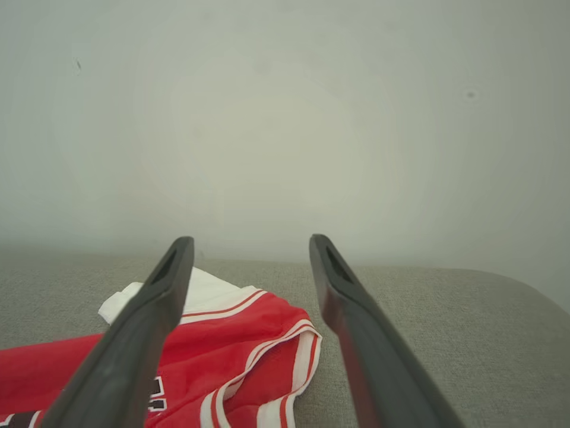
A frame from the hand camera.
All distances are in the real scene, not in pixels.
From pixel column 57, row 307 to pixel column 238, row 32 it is 38.4 centimetres.
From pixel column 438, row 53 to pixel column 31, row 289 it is 53.5 centimetres.
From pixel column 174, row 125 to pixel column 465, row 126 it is 41.3 centimetres.
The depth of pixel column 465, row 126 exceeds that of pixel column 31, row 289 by 15.3 centimetres.
